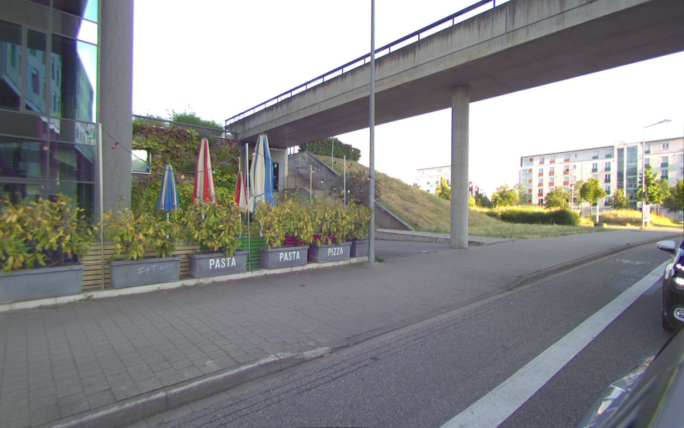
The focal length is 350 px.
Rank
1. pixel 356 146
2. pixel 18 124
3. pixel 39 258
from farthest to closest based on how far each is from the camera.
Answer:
pixel 356 146, pixel 18 124, pixel 39 258

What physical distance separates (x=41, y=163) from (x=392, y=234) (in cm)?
1361

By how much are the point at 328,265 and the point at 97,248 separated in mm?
4483

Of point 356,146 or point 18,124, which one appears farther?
point 356,146

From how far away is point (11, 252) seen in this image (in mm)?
4681

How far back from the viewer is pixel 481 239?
1457 cm

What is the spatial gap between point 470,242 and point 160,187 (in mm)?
13239

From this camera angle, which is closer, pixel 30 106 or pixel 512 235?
pixel 30 106

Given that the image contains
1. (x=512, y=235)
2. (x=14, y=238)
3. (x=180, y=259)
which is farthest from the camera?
(x=512, y=235)

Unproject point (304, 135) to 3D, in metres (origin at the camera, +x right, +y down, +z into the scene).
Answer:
(-1.92, -4.18, 20.78)

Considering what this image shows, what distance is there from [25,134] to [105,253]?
869cm

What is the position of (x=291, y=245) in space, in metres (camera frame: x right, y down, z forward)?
(-1.05, 0.79, 8.06)

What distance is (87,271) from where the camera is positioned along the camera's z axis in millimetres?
5645

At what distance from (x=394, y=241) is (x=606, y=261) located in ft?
23.0

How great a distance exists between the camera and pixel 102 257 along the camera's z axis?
5649 millimetres

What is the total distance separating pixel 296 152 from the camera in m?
28.5

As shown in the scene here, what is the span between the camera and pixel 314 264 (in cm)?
808

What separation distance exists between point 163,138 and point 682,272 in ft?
65.7

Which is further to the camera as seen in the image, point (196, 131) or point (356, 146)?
point (356, 146)

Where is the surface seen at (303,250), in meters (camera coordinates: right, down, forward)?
(-0.75, 0.86, 7.76)

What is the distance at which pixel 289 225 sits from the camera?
297 inches

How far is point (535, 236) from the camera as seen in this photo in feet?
54.9

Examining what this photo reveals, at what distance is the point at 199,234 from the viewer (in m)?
6.46
